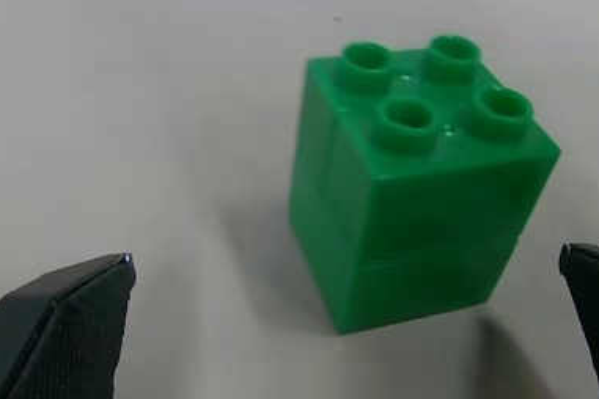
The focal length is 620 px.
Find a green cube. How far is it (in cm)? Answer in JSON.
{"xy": [417, 183], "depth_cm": 9.3}
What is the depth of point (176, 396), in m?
0.106
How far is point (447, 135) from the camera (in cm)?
9.8
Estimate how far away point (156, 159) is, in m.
0.149
